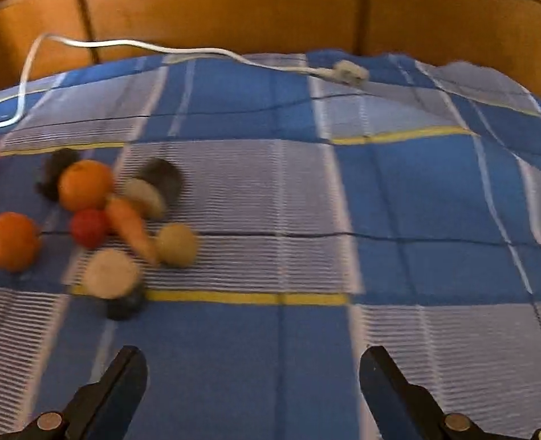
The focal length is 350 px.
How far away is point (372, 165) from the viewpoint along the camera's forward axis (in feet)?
0.885

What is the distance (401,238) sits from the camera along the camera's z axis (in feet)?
0.714

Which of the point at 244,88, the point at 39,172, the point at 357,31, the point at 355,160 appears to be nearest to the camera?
the point at 39,172

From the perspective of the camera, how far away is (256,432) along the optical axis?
0.132 metres

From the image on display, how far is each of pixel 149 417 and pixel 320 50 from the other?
473mm

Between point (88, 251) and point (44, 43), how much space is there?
16.83 inches

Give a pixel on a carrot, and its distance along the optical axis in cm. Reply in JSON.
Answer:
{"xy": [135, 230], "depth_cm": 20.3}

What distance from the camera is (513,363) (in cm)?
15.2

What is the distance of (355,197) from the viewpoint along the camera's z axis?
243 mm

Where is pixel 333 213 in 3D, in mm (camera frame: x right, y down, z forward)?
(42, -5, 231)

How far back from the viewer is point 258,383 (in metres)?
0.150

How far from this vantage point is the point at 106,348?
0.159 m

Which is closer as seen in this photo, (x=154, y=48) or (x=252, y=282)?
(x=252, y=282)

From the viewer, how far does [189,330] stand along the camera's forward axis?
6.68 inches

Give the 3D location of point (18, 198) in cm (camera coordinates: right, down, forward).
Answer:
(-21.2, -2.4, 24.2)

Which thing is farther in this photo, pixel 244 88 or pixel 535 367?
pixel 244 88

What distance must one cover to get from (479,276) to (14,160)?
1.349 feet

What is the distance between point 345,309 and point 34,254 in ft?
0.648

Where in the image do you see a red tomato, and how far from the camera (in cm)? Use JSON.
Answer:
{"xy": [89, 227], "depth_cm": 19.9}

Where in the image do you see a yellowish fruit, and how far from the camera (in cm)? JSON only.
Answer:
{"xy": [178, 245], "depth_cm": 19.0}
